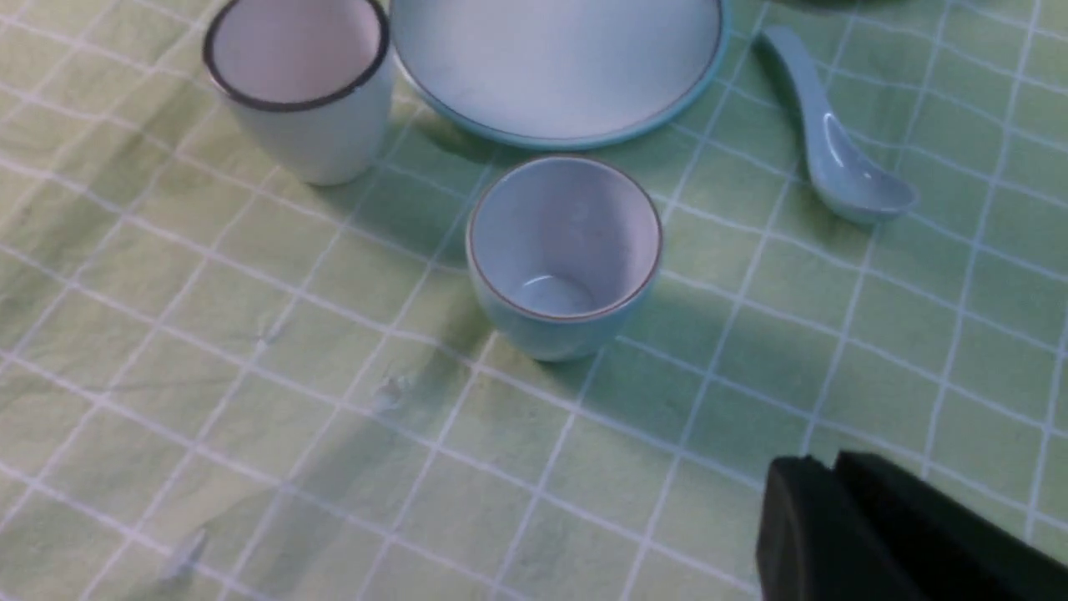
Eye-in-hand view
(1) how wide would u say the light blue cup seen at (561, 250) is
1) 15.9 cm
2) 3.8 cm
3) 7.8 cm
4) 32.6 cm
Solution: 3)
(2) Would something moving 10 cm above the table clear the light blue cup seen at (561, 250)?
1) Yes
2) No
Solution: 1)
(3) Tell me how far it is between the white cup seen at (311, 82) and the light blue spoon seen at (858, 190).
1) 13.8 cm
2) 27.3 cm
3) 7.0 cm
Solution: 2)
